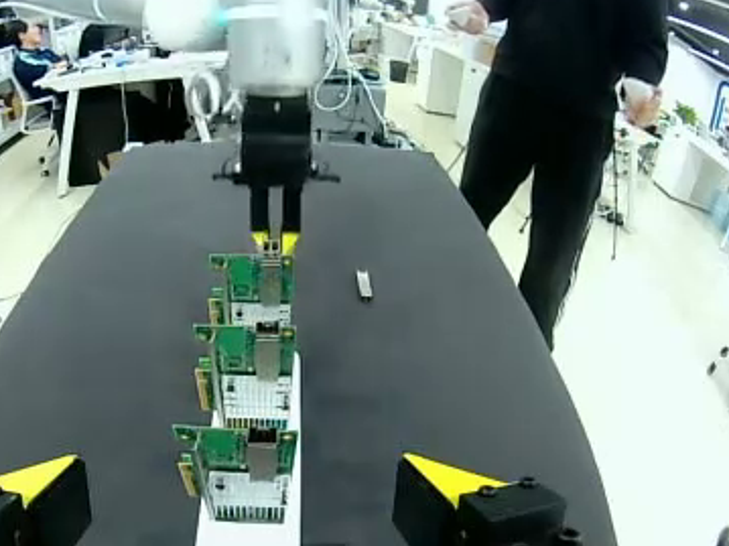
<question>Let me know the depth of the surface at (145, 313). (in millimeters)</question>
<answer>It's 447 millimeters away.</answer>
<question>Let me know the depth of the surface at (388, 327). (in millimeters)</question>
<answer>It's 484 millimeters away.</answer>
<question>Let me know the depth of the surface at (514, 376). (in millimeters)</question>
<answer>It's 450 millimeters away.</answer>
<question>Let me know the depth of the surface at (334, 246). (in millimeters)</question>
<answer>It's 597 millimeters away.</answer>
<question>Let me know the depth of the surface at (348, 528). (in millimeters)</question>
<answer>It's 295 millimeters away.</answer>
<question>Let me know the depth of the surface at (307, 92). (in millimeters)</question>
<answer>It's 381 millimeters away.</answer>
